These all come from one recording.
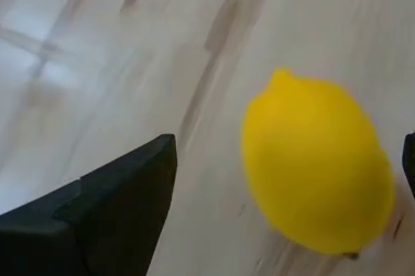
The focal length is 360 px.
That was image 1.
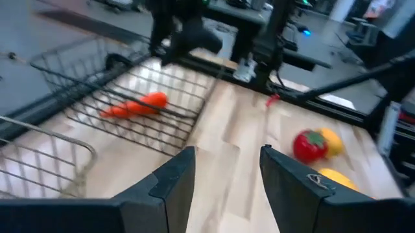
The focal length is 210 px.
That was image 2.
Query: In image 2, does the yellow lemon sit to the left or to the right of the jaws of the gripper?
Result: right
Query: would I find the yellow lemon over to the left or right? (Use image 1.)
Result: right
